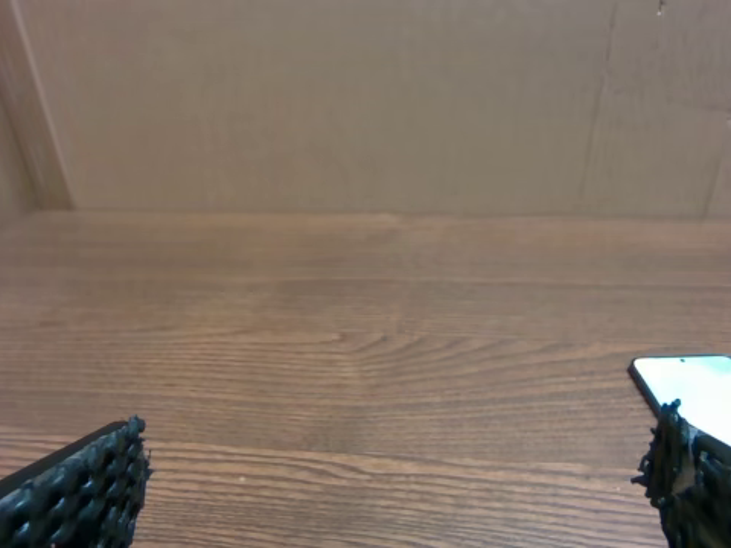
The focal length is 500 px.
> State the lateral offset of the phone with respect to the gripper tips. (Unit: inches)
right: 8.7 inches
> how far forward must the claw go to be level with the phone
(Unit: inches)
6.9 inches
